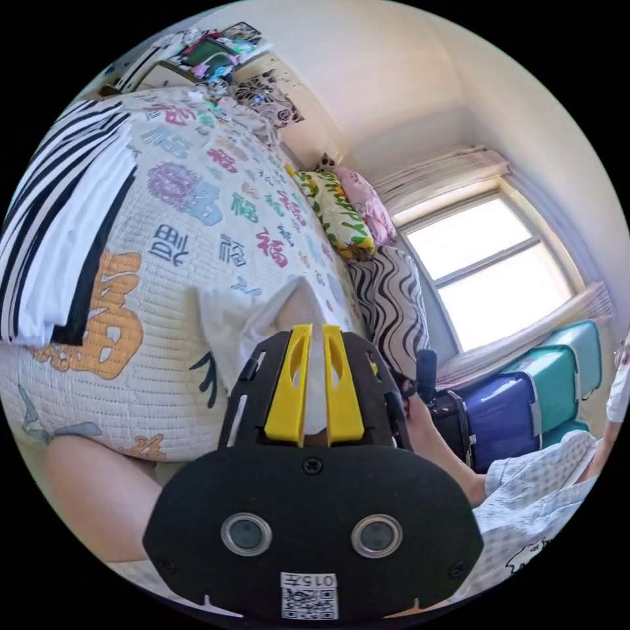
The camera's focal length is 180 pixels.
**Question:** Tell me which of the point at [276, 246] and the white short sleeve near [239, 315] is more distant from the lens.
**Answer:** the point at [276, 246]

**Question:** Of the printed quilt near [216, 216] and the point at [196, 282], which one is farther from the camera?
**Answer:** the printed quilt near [216, 216]

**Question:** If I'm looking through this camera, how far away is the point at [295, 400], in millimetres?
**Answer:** approximately 73mm

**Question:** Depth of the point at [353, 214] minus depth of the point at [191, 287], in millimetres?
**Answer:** approximately 969mm

